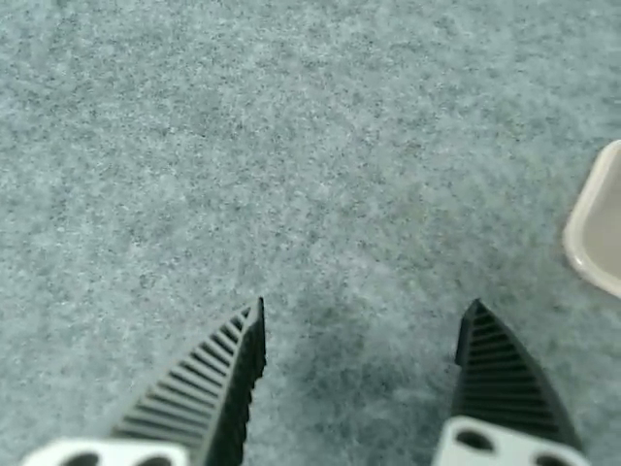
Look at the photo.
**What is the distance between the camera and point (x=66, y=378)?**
13.0 cm

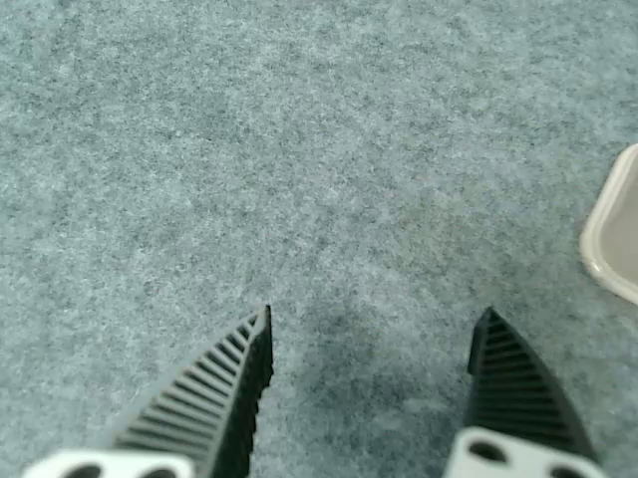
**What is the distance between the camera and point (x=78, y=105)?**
16.0 cm

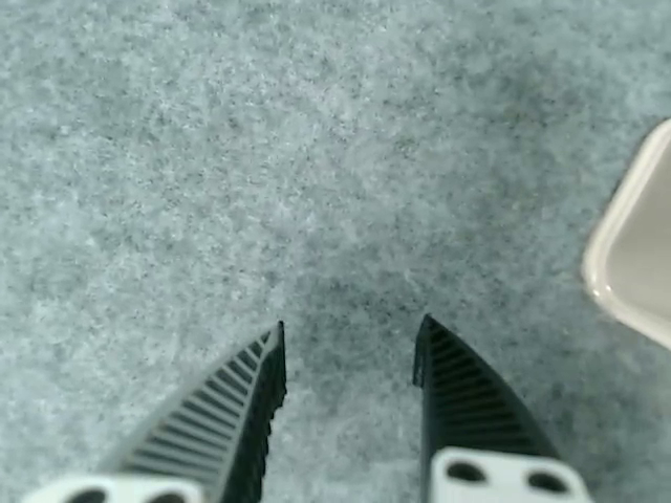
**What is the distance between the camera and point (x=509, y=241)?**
12.8 cm

